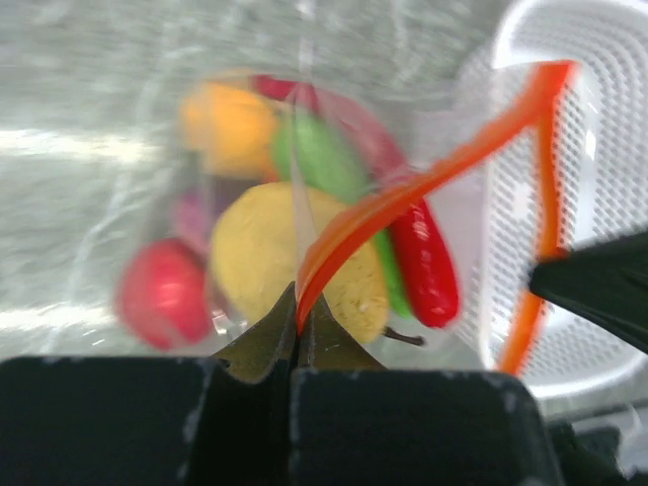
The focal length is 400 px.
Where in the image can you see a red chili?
[425, 269]

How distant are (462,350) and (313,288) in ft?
1.165

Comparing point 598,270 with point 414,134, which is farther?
point 414,134

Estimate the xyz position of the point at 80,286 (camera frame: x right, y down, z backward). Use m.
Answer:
(-0.188, 0.031, -0.304)

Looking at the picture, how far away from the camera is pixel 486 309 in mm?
328

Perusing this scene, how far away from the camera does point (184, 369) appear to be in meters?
0.033

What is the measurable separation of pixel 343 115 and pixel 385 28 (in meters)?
0.091

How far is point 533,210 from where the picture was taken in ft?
1.441

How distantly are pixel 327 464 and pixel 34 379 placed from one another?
2.5 centimetres

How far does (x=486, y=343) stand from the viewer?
1.082 feet

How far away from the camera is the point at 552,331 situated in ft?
1.482

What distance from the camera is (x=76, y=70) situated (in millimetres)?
286

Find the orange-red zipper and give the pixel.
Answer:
[405, 191]

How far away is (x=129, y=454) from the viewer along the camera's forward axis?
0.029 m

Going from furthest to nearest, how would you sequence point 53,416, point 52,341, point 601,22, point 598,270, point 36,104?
point 601,22 → point 52,341 → point 36,104 → point 598,270 → point 53,416

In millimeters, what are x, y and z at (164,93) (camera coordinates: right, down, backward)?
(-123, -119, -307)

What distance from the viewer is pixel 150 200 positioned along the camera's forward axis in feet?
1.028

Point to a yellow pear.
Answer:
(273,253)

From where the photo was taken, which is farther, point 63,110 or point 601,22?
point 601,22

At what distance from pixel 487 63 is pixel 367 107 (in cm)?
10.6
